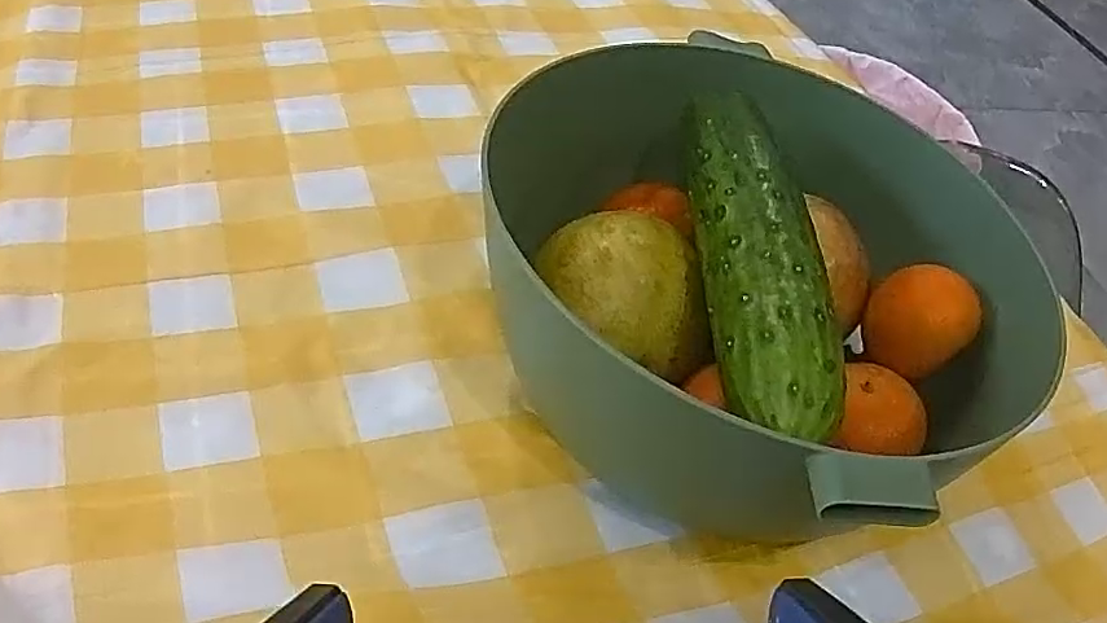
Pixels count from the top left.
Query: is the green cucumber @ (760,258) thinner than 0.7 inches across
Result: no
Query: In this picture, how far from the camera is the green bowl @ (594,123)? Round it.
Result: 13 inches
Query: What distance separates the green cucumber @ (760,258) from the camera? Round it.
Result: 10 inches
